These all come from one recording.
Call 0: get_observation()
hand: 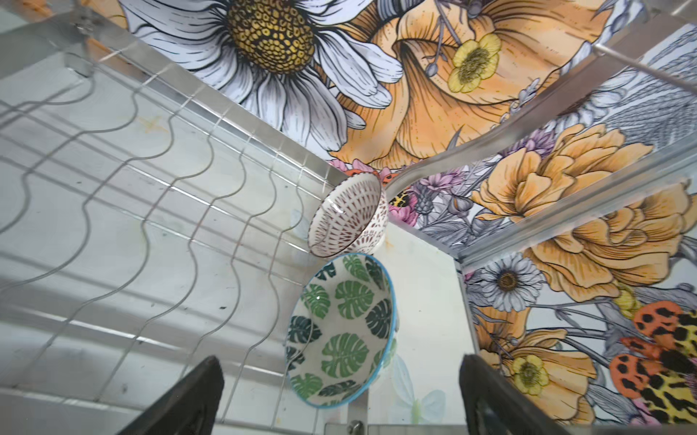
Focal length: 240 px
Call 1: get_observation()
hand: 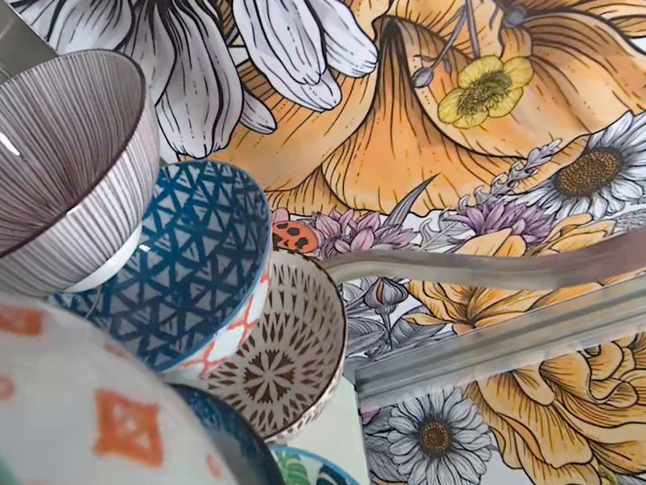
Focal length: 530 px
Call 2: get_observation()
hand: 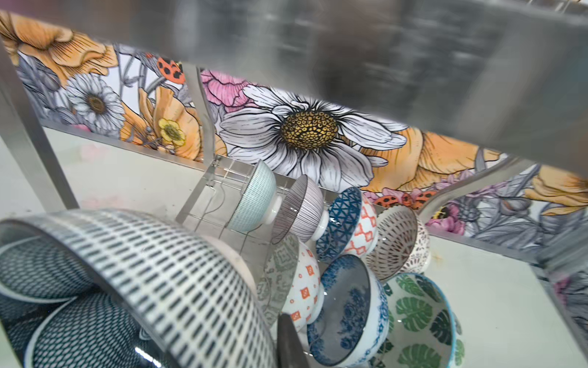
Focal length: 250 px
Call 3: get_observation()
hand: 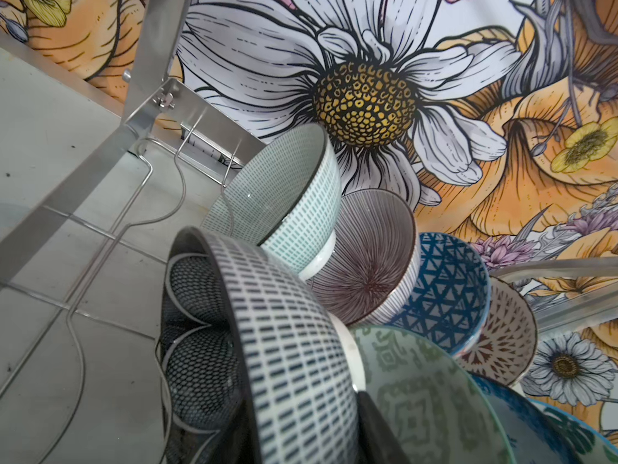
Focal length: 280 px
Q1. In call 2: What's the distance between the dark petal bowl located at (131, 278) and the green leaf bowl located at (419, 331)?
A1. 14.6 inches

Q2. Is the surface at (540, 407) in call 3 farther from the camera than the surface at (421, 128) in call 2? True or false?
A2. true

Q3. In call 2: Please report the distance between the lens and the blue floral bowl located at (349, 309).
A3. 13.2 inches

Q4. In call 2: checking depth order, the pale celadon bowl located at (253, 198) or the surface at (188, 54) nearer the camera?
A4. the surface at (188, 54)

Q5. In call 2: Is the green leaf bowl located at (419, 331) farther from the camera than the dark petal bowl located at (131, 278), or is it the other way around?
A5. the green leaf bowl

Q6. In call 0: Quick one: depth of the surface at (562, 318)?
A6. 17.0 inches

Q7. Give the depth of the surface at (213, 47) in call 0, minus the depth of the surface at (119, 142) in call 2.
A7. -8.4 inches

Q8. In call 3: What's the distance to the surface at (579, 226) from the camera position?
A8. 15.8 inches

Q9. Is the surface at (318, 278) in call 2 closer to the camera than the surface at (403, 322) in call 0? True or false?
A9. true

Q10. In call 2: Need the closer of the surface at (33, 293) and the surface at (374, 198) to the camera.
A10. the surface at (33, 293)

